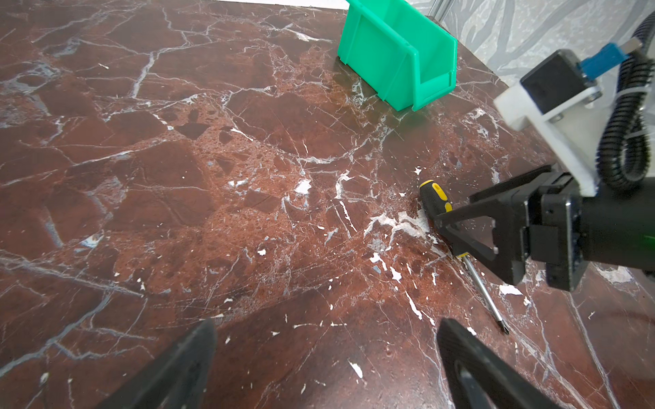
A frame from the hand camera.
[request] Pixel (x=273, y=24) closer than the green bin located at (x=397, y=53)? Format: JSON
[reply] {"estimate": false}
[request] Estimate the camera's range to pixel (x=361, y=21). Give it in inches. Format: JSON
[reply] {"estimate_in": 12.9}
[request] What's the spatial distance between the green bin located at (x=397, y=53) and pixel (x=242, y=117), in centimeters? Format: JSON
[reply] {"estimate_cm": 21.9}
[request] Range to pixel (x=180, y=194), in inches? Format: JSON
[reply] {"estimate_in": 8.1}
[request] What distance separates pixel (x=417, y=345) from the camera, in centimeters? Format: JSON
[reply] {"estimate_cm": 19.4}
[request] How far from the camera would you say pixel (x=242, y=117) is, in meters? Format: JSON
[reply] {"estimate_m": 0.270}
